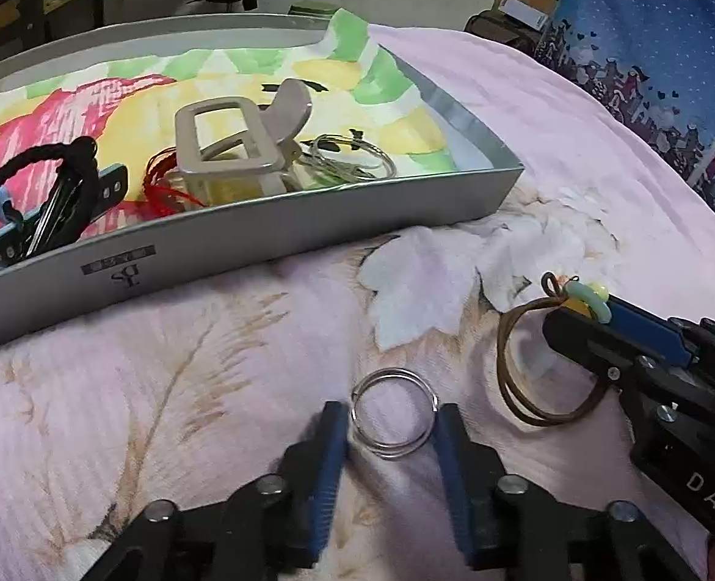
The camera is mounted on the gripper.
Looking at the surface at (x=301, y=364) and the surface at (x=229, y=512), what sits nearer the lens is the surface at (x=229, y=512).
Along the camera's viewing axis, the surface at (x=447, y=143) is 213 millimetres out.
The surface at (x=134, y=229) is at a depth of 89 millimetres.
The real-world distance between the surface at (x=645, y=449) and the surface at (x=229, y=512) is approximately 108 millimetres.
In this image, the depth of the surface at (x=435, y=330) is roughly 129 millimetres.
In the real scene, the surface at (x=435, y=330) and the surface at (x=301, y=364) are separated by 49 millimetres, point to point.
